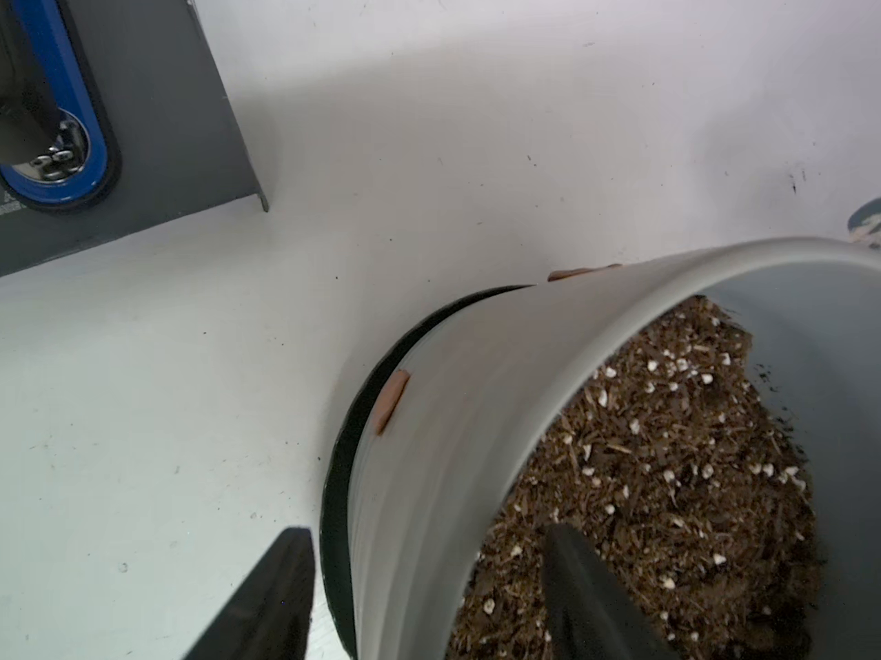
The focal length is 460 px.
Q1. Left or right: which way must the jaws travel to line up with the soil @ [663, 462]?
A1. right

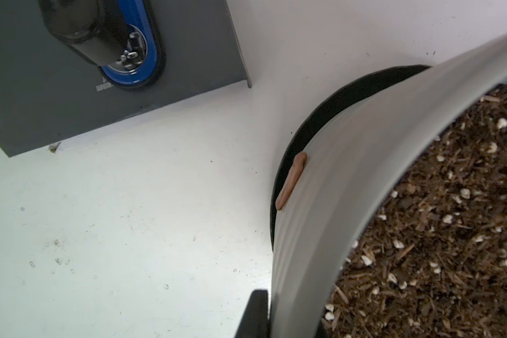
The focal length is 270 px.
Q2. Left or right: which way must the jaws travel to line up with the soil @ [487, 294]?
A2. right

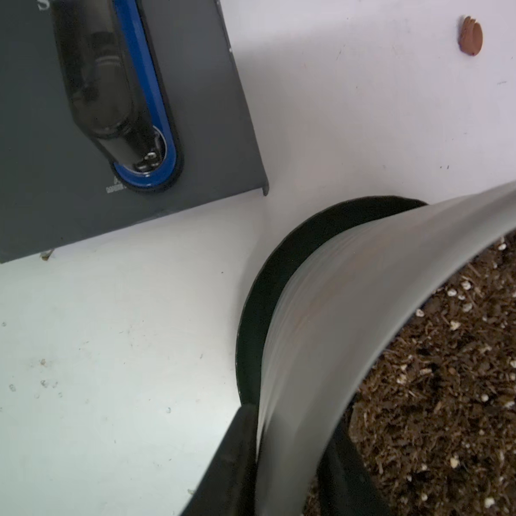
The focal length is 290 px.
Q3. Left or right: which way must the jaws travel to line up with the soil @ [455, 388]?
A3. right

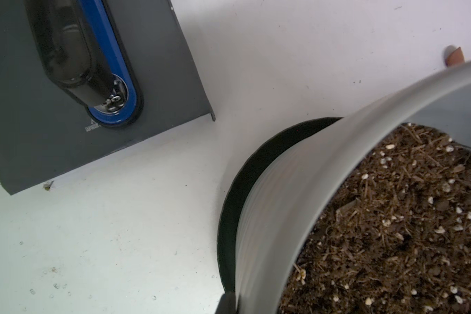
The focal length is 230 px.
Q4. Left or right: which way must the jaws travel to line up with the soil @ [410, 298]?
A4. right

